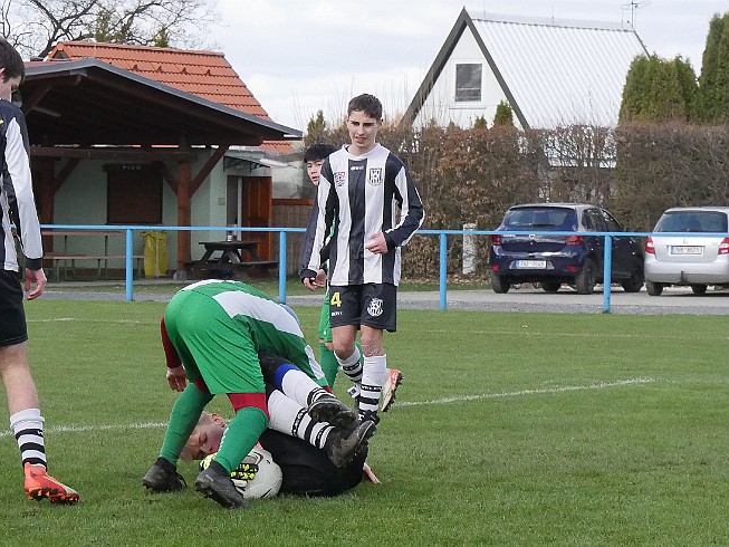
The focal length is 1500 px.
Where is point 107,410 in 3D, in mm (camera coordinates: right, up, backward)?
(-1656, -882, -9701)

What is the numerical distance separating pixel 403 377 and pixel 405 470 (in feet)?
15.2

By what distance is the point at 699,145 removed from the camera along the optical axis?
30.0 m

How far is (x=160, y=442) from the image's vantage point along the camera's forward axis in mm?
8236

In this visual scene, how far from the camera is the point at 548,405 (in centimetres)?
1007

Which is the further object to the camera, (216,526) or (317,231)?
(317,231)

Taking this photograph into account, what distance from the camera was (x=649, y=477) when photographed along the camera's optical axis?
7134 millimetres

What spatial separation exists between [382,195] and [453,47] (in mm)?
46315

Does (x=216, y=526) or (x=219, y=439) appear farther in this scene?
(x=219, y=439)

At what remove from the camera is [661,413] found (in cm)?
963

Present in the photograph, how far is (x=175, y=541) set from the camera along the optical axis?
563 cm

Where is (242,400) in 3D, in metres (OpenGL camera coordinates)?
(-0.51, -0.54, -6.35)

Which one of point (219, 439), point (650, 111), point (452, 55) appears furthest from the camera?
point (452, 55)

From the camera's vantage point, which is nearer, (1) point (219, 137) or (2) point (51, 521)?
(2) point (51, 521)

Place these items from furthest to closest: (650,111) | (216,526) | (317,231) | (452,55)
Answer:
(452,55)
(650,111)
(317,231)
(216,526)

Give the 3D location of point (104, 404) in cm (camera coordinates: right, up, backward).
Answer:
(-173, -87, -998)

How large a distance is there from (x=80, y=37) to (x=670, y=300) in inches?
1654

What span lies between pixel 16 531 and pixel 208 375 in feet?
3.42

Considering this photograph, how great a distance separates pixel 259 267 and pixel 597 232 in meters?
8.47

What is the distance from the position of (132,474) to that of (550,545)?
2.41 m

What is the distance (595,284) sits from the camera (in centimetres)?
2584

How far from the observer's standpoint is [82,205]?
33206mm

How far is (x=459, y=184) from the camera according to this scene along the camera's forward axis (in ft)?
99.1
